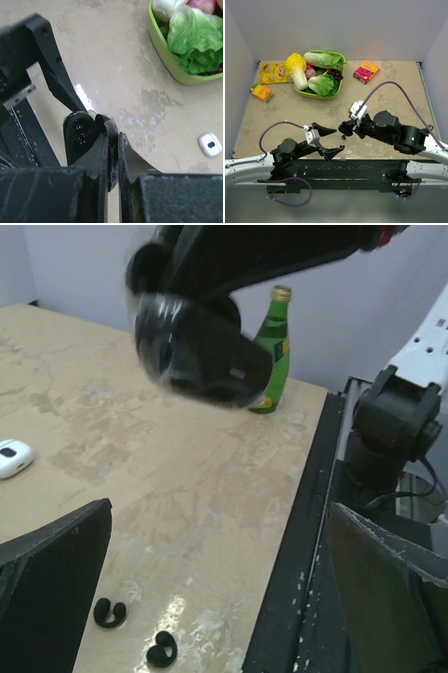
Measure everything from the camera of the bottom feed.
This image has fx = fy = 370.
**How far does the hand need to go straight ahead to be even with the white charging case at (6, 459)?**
18.5 centimetres

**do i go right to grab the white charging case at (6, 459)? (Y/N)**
N

